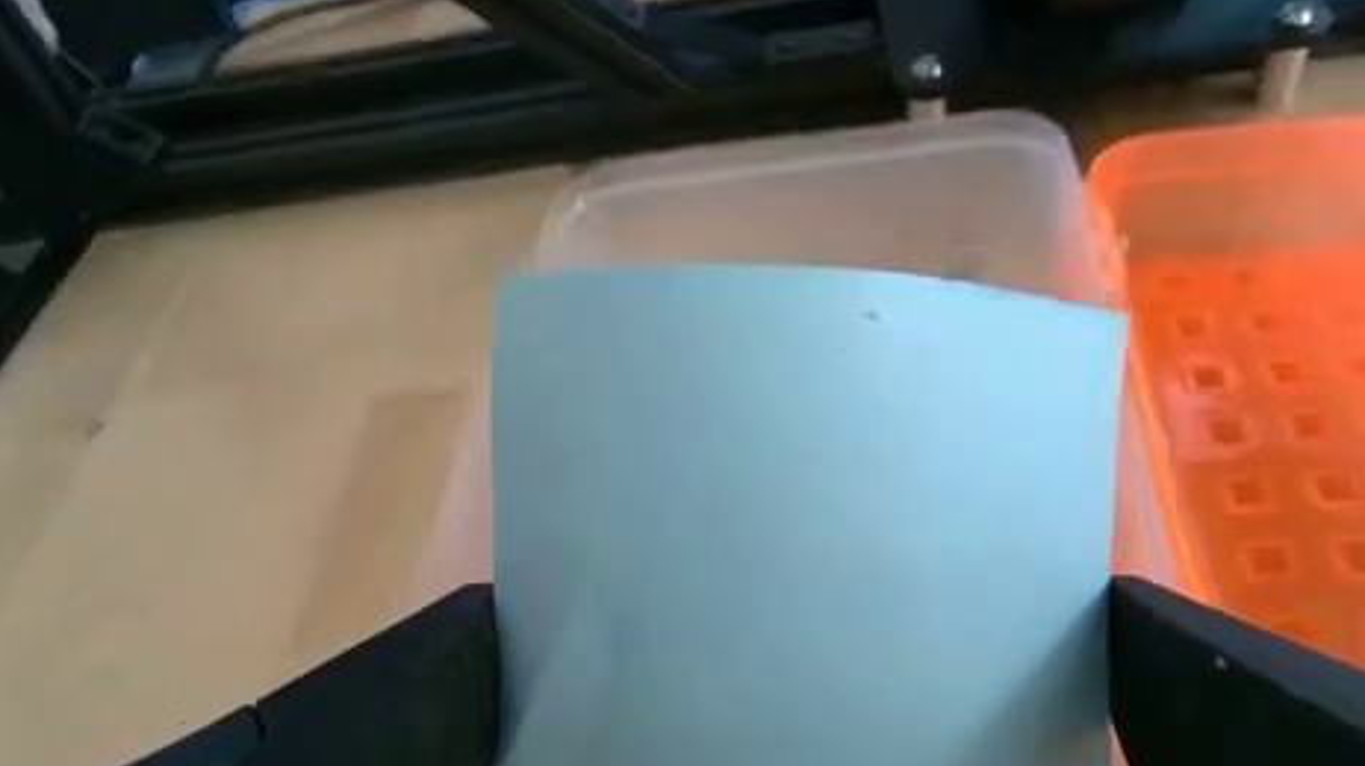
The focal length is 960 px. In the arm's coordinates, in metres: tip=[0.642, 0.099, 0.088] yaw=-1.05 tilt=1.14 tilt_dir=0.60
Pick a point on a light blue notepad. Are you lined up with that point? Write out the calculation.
Light blue notepad: pixel (800, 617)
Going straight down, the gripper lands at: (812, 618)
Offset right in the picture ≈ 0.001 m
Offset up in the picture ≈ -0.013 m
Picture right, in the arm's axes = (cos(yaw), sin(yaw)) = (cos(-1.05), sin(-1.05)) = (0.498, -0.867)
Picture up, in the arm's axes = (-sin(yaw), cos(yaw)) = (0.867, 0.498)
Move = offset right * picture right + offset up * picture up = 0.001 * (0.498, -0.867) + (-0.013) * (0.867, 0.498) = (-0.011, -0.007) m
Target = tip + move = (0.642, 0.099) + (-0.011, -0.007) = (0.631, 0.092) m
Distance to move = sqrt((-0.011)^2 + (-0.007)^2) = 0.013 m
Lined up (within 0.02 m)? 0.013 < 0.02, so yes
